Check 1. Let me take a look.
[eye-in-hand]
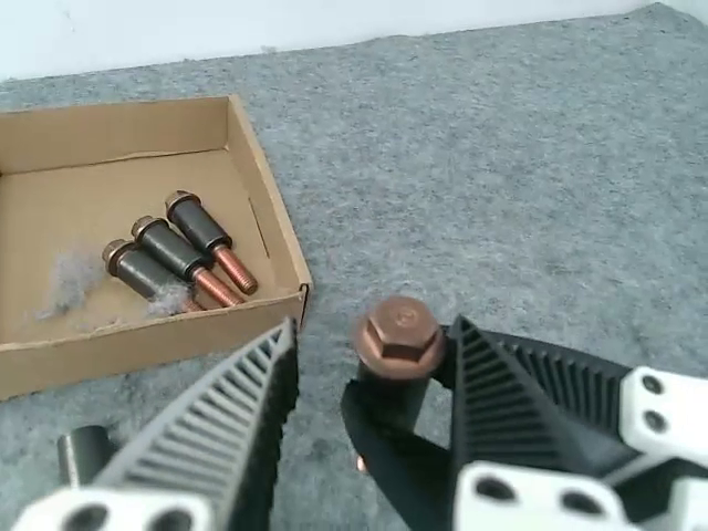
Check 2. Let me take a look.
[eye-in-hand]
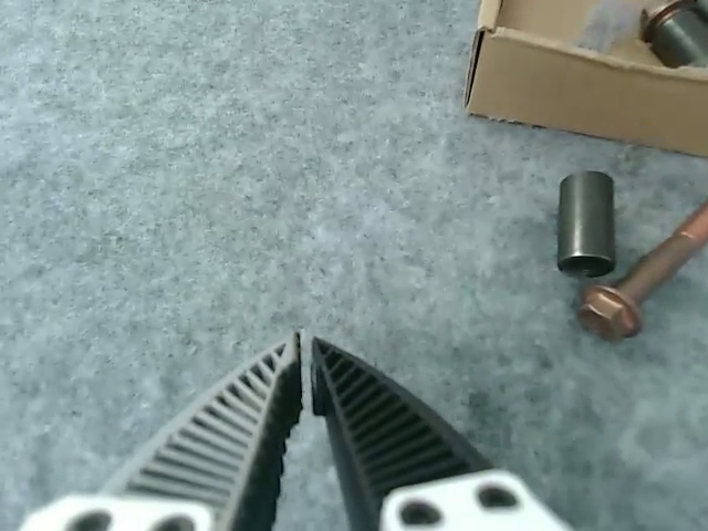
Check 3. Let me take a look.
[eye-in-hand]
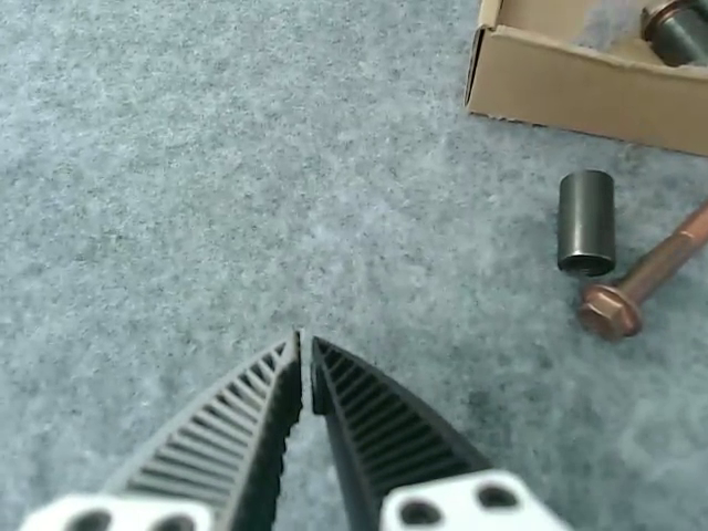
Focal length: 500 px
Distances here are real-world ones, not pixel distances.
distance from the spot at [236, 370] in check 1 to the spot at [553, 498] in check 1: 7 cm
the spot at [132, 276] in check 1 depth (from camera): 28 cm
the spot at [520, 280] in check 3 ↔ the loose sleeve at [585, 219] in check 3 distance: 3 cm
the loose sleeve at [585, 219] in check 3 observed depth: 17 cm
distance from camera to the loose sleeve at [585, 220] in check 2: 17 cm
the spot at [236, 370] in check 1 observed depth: 11 cm
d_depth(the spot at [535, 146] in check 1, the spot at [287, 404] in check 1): 31 cm
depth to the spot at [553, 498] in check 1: 7 cm
